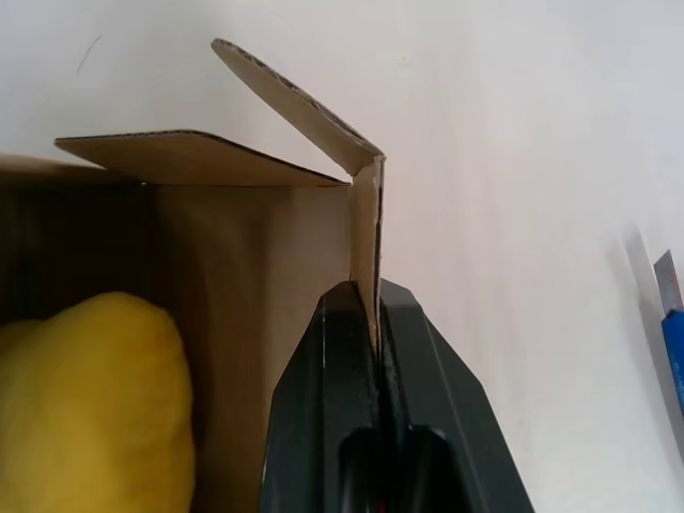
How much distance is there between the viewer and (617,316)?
187mm

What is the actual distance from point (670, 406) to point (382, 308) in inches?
7.40

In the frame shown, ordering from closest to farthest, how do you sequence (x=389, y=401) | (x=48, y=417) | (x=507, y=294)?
(x=389, y=401)
(x=48, y=417)
(x=507, y=294)

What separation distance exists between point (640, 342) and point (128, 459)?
20.5 cm

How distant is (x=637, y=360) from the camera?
186 mm

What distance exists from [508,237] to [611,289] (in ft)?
0.173

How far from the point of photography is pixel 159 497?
0.104 metres

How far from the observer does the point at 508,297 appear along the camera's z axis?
0.186 metres

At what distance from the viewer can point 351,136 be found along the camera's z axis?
74 millimetres

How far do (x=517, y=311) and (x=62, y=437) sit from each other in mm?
169

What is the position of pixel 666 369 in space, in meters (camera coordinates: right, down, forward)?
(0.147, 0.050, 0.185)

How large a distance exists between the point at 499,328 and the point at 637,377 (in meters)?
0.066

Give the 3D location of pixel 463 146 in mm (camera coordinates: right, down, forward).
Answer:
(57, -49, 190)

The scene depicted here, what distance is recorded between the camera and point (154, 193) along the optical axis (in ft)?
0.439

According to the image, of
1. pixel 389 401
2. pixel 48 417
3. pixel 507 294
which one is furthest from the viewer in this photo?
pixel 507 294

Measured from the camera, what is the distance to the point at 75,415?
0.094 metres

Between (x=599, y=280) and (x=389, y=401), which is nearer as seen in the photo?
(x=389, y=401)

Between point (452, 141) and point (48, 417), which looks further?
point (452, 141)

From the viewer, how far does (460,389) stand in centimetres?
6.2

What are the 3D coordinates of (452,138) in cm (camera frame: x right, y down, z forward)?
(5.3, -5.3, 19.0)

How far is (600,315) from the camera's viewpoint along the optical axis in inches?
7.36

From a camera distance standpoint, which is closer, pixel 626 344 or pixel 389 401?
pixel 389 401
